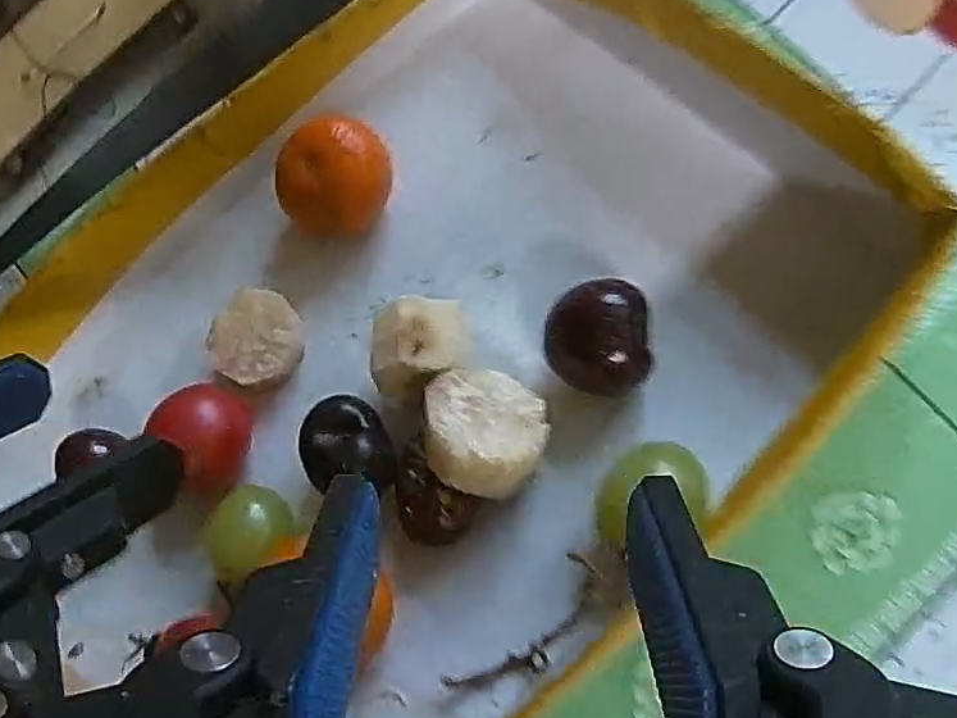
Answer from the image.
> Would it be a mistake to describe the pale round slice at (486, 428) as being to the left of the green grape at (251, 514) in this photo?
Yes
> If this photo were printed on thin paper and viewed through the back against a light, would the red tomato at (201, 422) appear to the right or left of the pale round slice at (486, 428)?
Right
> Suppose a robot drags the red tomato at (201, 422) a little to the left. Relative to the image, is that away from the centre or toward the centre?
Away from the centre
